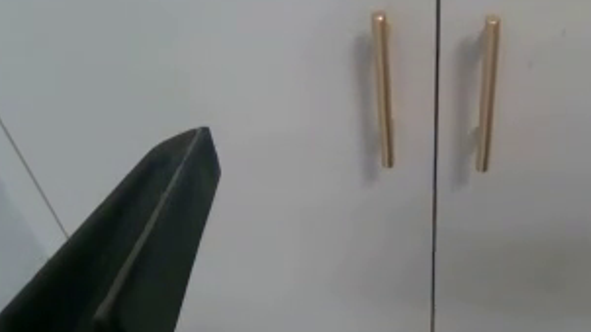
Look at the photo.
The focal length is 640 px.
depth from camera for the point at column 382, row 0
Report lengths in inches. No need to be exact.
Around 17 in.
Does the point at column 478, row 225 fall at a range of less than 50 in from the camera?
Yes.
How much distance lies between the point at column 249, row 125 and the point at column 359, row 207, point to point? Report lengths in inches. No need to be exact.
Around 5 in.
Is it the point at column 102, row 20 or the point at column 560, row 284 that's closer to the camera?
The point at column 102, row 20.
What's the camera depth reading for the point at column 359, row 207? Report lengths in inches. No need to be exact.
Around 23 in.
